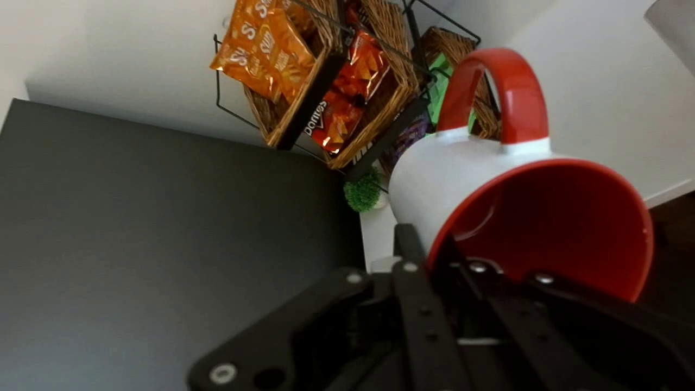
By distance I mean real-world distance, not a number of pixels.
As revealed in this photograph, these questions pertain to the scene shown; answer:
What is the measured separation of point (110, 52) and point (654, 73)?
1017 mm

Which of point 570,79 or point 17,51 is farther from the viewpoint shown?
point 17,51

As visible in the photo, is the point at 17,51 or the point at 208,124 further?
the point at 208,124

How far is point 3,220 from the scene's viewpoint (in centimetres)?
83.1

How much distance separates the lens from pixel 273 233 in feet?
3.541

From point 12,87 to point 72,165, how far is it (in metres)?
0.238

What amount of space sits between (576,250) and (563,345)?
0.108 m

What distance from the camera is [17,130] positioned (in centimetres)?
92.1

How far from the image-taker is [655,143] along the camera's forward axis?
0.489 m

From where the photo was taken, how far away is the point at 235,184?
1.103 metres

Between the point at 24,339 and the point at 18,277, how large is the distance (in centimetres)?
12.6

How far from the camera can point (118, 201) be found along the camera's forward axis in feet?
3.102

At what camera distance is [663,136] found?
0.482 metres

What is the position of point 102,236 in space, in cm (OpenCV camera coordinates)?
(-55.6, 8.8, 89.7)

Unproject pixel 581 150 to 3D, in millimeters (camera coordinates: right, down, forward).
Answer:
(330, -67, 570)

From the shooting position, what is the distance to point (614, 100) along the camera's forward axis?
537 mm

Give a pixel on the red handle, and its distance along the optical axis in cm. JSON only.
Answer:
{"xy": [524, 108], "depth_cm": 13.8}

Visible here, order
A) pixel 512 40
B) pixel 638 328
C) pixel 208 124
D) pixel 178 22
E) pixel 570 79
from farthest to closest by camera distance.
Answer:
pixel 208 124
pixel 178 22
pixel 512 40
pixel 570 79
pixel 638 328
